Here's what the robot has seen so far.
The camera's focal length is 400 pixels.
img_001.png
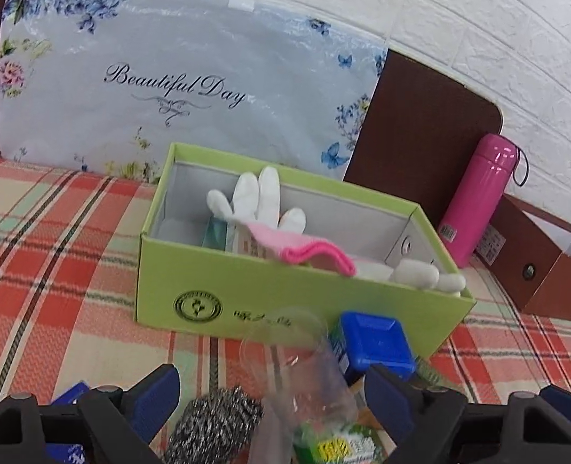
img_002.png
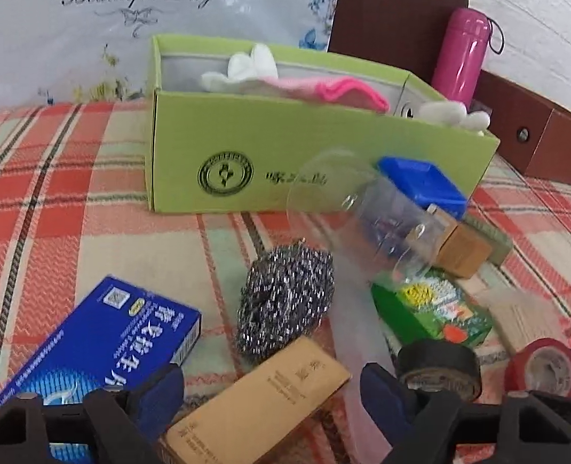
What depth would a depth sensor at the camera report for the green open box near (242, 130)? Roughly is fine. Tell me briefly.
Close to 235mm.

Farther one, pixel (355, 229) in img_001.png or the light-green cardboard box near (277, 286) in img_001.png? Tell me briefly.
Pixel (355, 229) in img_001.png sits farther back.

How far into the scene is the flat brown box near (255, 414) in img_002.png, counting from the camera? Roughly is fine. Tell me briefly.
That's 136mm.

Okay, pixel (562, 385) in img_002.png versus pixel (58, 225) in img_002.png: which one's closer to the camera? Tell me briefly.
I'd say pixel (562, 385) in img_002.png.

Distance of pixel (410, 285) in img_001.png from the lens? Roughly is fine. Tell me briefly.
Roughly 305mm from the viewpoint.

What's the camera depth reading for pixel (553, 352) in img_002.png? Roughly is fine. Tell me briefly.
About 185mm from the camera.

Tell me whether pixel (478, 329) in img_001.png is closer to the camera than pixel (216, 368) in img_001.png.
No

